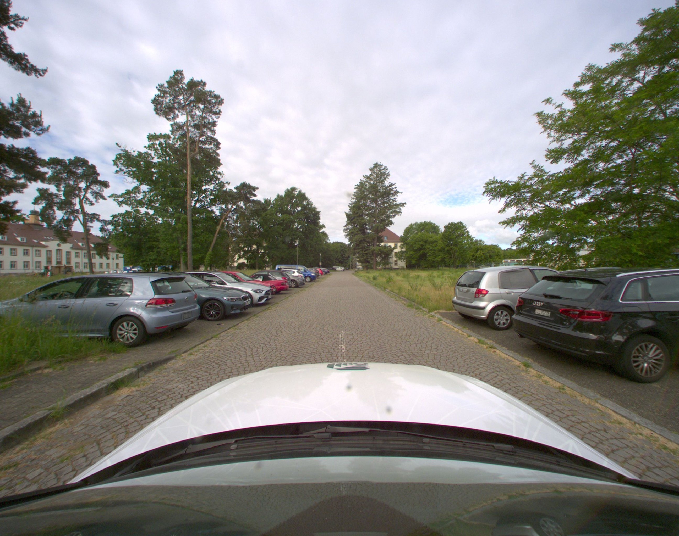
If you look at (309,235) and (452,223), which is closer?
(452,223)

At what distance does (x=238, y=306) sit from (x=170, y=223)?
50196 millimetres

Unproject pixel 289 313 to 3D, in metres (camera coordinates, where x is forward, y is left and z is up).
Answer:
(8.72, 1.88, -1.58)

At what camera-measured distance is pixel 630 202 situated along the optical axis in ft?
31.3

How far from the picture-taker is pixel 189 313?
19.8 feet

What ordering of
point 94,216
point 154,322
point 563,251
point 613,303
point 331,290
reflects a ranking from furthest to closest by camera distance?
point 94,216 > point 331,290 > point 563,251 > point 154,322 > point 613,303

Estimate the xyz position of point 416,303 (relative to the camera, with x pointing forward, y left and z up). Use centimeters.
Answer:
(1037, -296, -150)

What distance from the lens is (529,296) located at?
430 cm

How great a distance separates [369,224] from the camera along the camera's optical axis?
73.1m

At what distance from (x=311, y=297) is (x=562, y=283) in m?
10.5

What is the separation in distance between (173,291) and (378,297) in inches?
361

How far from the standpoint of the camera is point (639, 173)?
6.27 metres

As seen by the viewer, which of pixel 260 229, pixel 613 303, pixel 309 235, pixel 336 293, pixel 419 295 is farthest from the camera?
pixel 309 235

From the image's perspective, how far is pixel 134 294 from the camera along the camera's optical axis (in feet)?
17.3

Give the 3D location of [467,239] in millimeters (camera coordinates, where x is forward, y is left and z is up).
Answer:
(55724, -27161, 5832)

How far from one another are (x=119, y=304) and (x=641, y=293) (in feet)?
28.6

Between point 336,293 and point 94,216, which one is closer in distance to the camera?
point 336,293

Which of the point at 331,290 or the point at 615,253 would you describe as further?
the point at 331,290

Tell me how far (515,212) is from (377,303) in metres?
6.56

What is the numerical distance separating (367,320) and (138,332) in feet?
17.3

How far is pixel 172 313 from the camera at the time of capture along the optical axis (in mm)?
5533

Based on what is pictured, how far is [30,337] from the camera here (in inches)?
149

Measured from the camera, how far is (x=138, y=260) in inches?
2628
